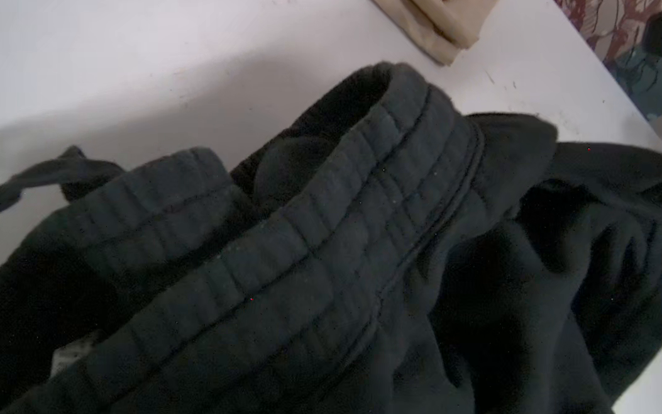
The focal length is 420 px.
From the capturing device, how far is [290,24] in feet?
1.030

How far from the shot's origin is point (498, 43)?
0.463 m

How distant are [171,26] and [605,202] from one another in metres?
0.247

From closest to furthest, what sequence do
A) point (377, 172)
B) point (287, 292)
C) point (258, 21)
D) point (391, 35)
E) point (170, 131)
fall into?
point (287, 292) → point (377, 172) → point (170, 131) → point (258, 21) → point (391, 35)

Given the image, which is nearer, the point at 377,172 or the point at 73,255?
the point at 73,255

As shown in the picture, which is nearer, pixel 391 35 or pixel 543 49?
pixel 391 35

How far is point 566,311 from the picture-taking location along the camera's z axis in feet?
0.645

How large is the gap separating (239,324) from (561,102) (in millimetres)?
466

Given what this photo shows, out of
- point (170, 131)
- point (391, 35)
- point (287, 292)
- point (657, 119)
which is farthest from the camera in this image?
point (657, 119)

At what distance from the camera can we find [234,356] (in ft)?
0.357

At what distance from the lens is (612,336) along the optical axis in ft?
0.712

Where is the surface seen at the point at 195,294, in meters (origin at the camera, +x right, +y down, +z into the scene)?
(-0.036, 0.021, 0.107)

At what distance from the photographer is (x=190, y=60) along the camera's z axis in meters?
0.256

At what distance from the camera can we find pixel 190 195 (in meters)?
0.125

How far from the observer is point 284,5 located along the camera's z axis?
0.318 metres

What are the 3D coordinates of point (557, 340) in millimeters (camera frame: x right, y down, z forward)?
(93, 52, 201)

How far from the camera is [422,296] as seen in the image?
156mm

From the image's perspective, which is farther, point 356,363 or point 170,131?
point 170,131

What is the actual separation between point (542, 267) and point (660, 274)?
0.189 feet

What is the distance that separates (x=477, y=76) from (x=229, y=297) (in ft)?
1.219

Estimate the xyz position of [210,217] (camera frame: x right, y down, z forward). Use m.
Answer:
(-0.038, 0.003, 0.127)

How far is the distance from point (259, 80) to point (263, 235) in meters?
0.188

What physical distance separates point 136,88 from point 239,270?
0.167 meters
